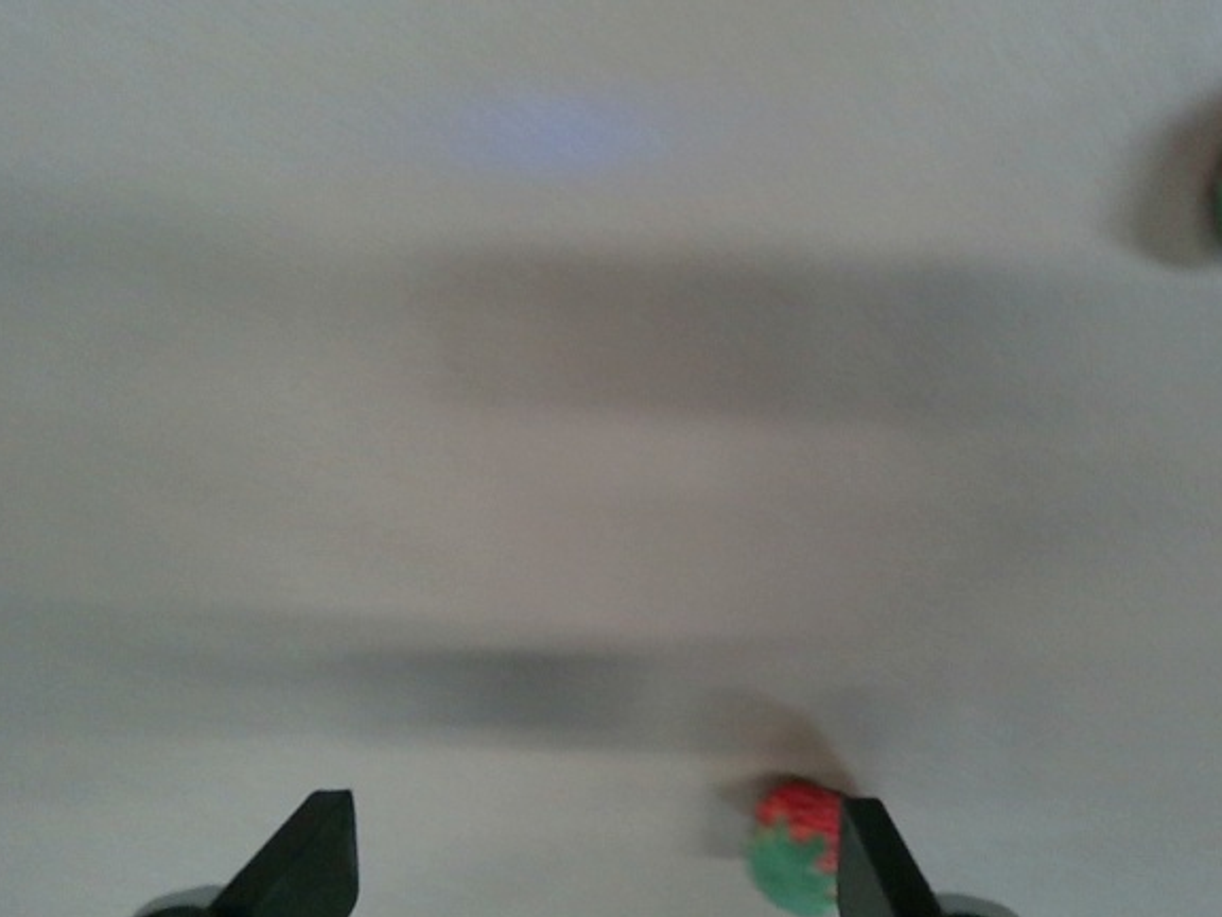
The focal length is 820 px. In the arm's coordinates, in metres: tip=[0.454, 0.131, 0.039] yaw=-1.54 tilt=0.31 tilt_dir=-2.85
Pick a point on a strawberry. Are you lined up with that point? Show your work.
Strawberry: at (792, 848)
Going straight down, the gripper lands at: (598, 680)
Error right in the image ≈ 0.048 m
Error up in the image ≈ -0.044 m
Image right, in the arm's axes = (cos(yaw), sin(yaw)) = (cos(-1.54), sin(-1.54)) = (0.031, -1.000)
Image up, in the arm's axes = (-sin(yaw), cos(yaw)) = (1.000, 0.031)
Move = error right × image right + error up × image up = 0.048 × (0.031, -1.000) + (-0.044) × (1.000, 0.031) = (-0.043, -0.049) m
Target = tip + move = (0.454, 0.131) + (-0.043, -0.049) = (0.411, 0.082) m
Distance to move = √((-0.043)² + (-0.049)²) = 0.065 m
Lined up (within 0.02 m)? 0.065 ≥ 0.02, so no
